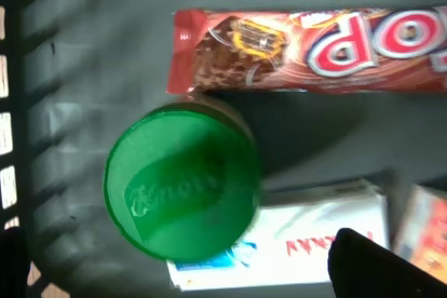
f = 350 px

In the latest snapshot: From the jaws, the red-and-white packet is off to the right as seen in the photo.
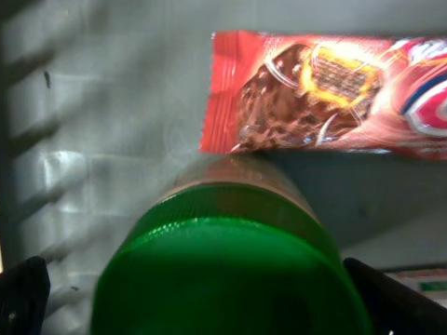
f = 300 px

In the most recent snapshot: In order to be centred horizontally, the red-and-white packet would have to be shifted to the left.
